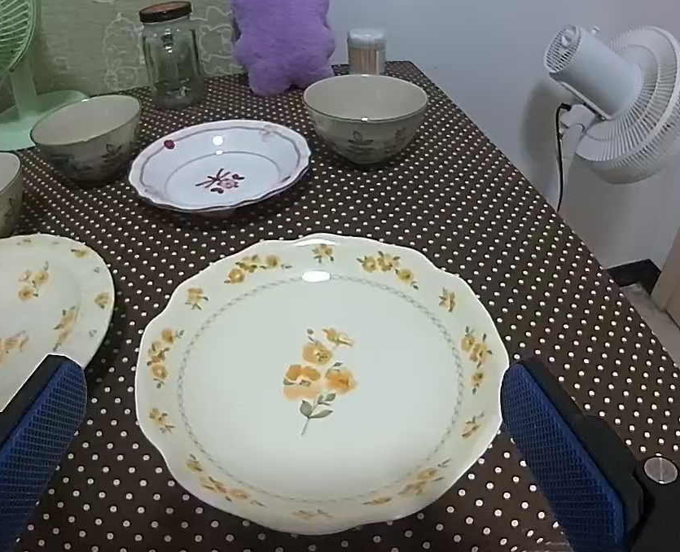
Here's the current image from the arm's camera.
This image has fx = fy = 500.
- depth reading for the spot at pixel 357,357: 31.8 centimetres
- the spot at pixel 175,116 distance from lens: 61.7 centimetres
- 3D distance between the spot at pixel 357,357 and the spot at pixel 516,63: 74.9 centimetres
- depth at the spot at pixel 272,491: 24.3 centimetres
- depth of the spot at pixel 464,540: 23.2 centimetres
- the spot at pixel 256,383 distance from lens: 30.1 centimetres
